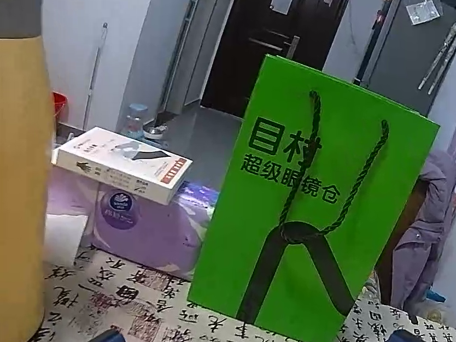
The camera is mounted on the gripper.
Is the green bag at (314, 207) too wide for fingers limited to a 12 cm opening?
yes
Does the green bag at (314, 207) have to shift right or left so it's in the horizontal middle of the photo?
left
